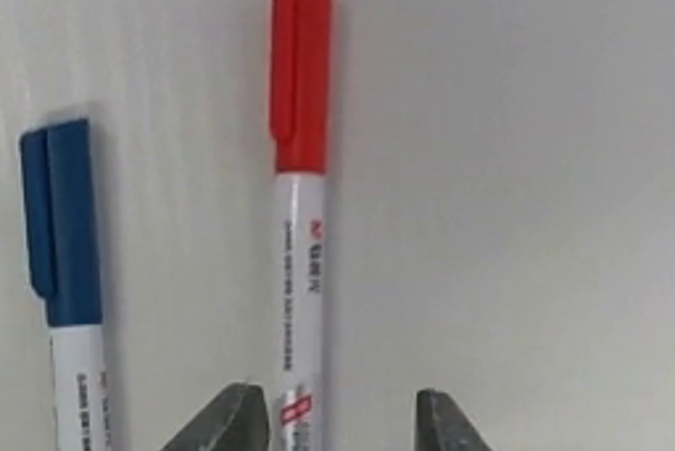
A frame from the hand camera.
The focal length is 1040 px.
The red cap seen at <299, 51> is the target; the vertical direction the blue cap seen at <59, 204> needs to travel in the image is up.
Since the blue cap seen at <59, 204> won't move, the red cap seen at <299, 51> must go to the left in the image to meet it.
